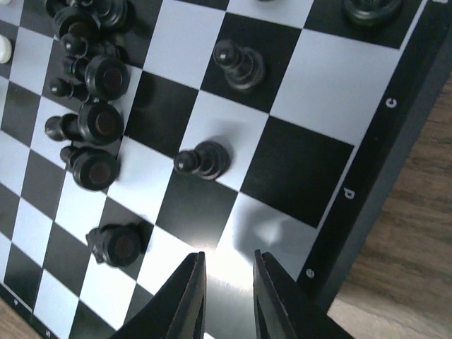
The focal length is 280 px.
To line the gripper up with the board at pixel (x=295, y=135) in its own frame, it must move 4.1 centimetres up.
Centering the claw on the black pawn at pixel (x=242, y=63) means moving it 0.4 centimetres to the right and 6.5 centimetres up.
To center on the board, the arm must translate right.
